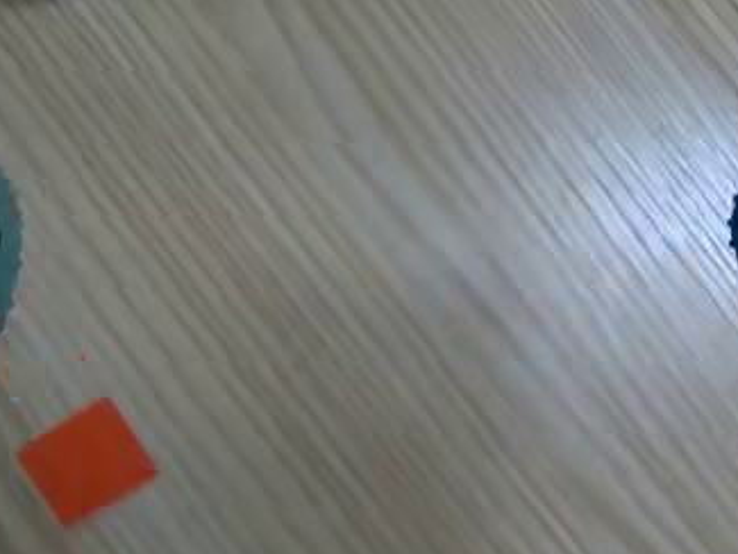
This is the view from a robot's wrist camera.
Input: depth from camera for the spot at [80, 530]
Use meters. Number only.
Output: 0.193
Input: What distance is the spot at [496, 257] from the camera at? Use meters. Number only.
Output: 0.199
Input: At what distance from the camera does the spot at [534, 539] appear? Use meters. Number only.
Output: 0.195
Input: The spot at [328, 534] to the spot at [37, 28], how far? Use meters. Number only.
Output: 0.127
